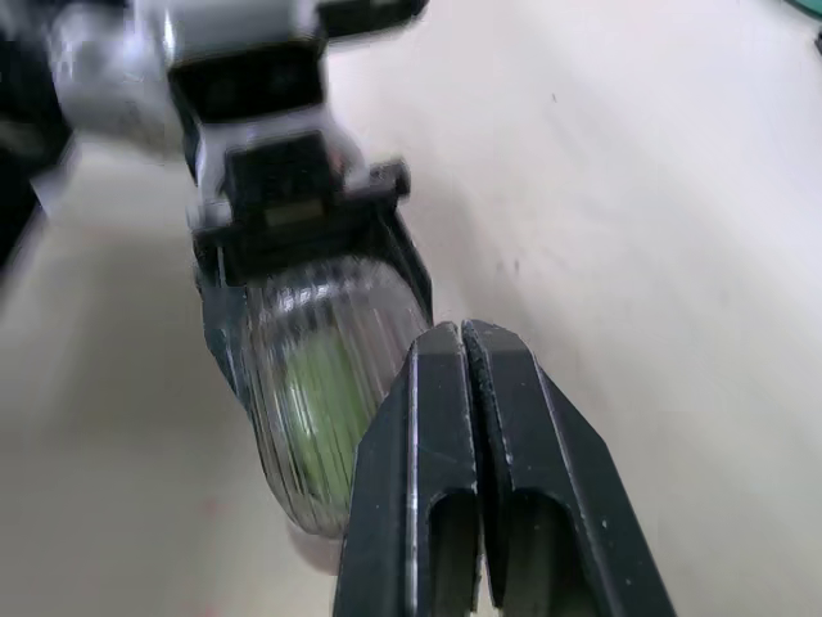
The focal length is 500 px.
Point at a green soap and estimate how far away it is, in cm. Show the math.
Position in the image: (332, 411)
Edges: (327, 330), (336, 505)
Size in the image = sqrt((336 - 327)^2 + (505 - 330)^2) = 175 px
Physical size ≈ 3.8 cm
Distance = focal length * physical size / size in the image = 500 * 3.8 / 175 = 10.9 cm
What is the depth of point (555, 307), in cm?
23.8
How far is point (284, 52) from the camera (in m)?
0.13
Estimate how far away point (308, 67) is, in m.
0.14
